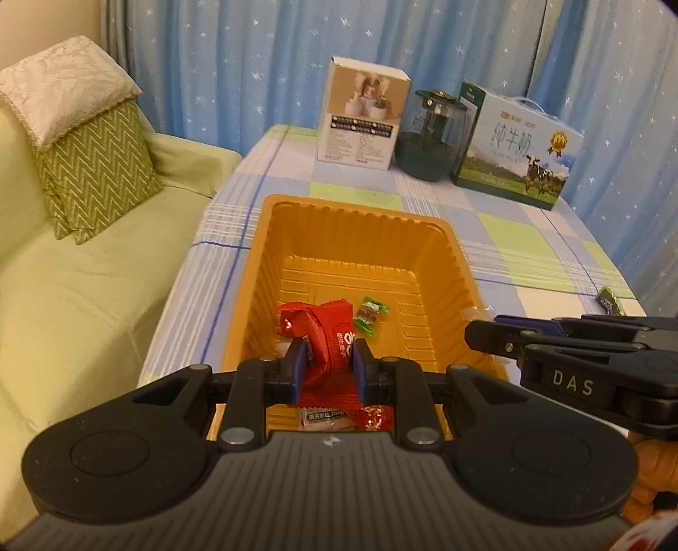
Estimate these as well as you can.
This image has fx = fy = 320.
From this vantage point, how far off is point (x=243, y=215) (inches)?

Approx. 15.8in.

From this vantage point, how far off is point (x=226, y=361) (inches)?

Approx. 7.5in.

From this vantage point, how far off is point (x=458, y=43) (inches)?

Approx. 25.2in.

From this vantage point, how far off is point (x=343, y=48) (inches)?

Approx. 27.8in.

